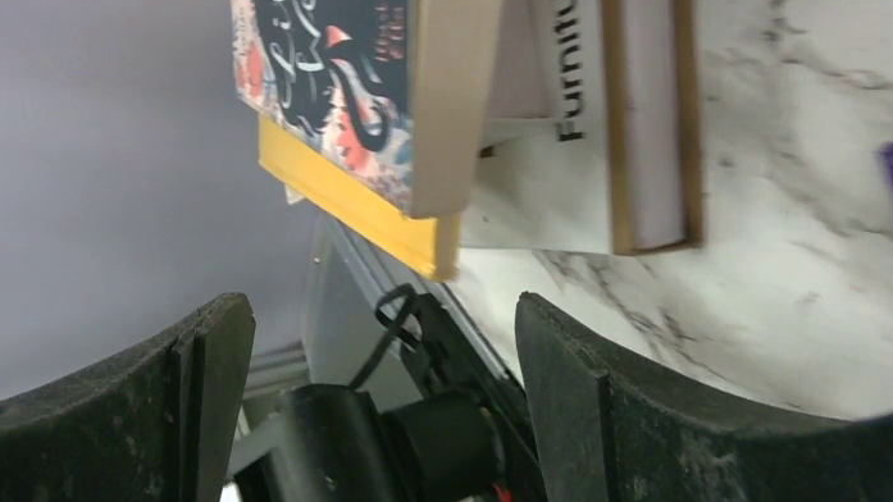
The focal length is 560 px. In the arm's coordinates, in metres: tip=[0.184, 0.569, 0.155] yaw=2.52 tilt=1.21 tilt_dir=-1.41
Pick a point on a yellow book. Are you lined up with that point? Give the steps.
Yellow book: pixel (419, 241)
Where the gripper would land if lowered vertically: (700, 258)
Offset right in the picture ≈ -0.046 m
Offset up in the picture ≈ 0.008 m
Picture right, in the arm's axes = (cos(yaw), sin(yaw)) = (cos(2.52), sin(2.52)) = (-0.813, 0.582)
Picture up, in the arm's axes = (-sin(yaw), cos(yaw)) = (-0.582, -0.813)
Move = offset right · picture right + offset up · picture up = -0.046 · (-0.813, 0.582) + 0.008 · (-0.582, -0.813) = (0.033, -0.033) m
Goal = tip + move = (0.184, 0.569) + (0.033, -0.033) = (0.217, 0.536) m
Distance to move = √(0.033² + (-0.033)²) = 0.047 m
Lined up (within 0.02 m)? 0.047 ≥ 0.02, so no
